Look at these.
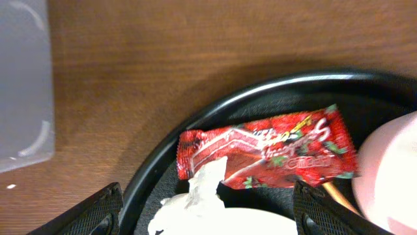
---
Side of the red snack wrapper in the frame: right.
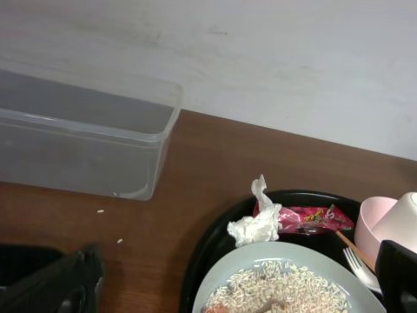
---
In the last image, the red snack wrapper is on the right.
